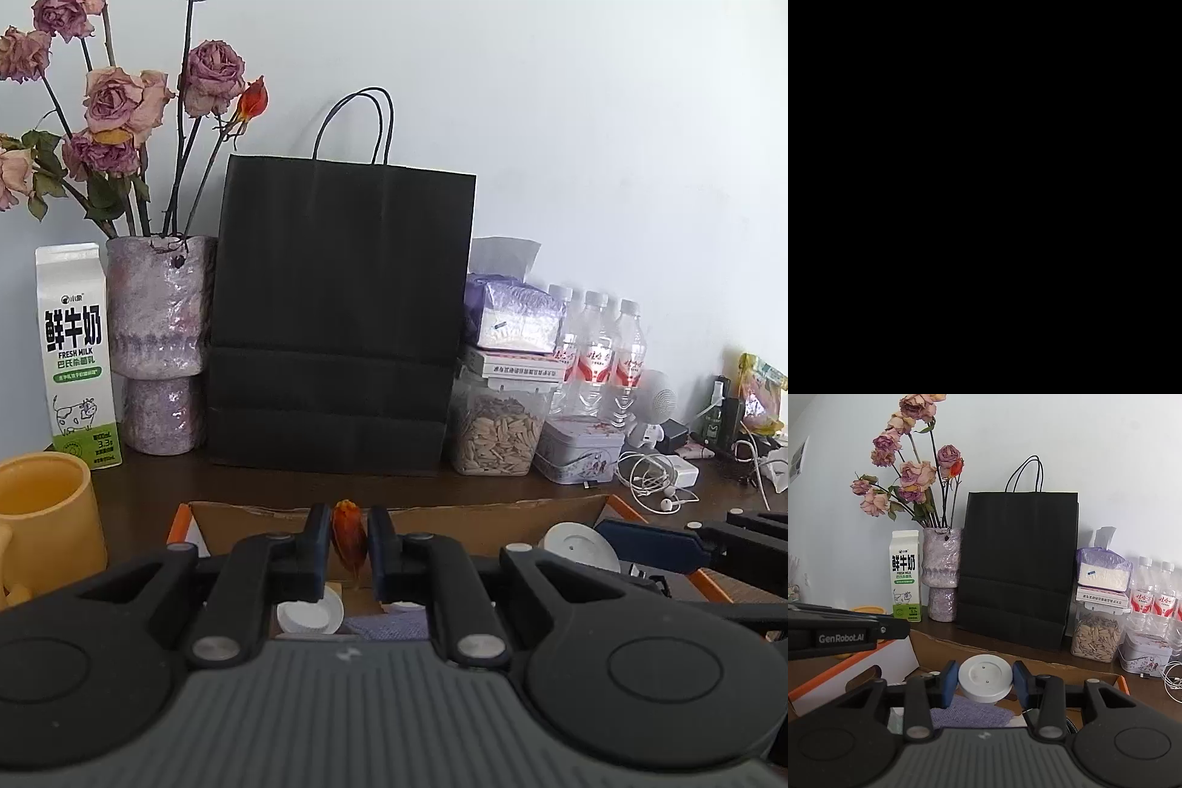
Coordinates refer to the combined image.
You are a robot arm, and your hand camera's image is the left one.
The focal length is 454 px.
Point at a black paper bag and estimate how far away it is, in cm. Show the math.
Location: (341, 315)
Endpoints: (212, 305), (462, 327)
Size in pixels = √((462 − 212)² + (327 − 305)²) = 251 px
Actual size ≈ 25.1 cm
Depth = focal length × actual size ÷ size in pixels = 454 × 25.1 ÷ 251 = 45.4 cm
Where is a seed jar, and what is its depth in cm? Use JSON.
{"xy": [499, 433], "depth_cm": 48.0}
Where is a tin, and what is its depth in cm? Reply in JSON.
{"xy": [581, 451], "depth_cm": 47.9}
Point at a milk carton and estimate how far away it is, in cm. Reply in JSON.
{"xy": [78, 358], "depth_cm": 37.9}
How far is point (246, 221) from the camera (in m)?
0.409
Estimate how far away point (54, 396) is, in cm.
37.2
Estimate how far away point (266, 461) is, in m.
0.479
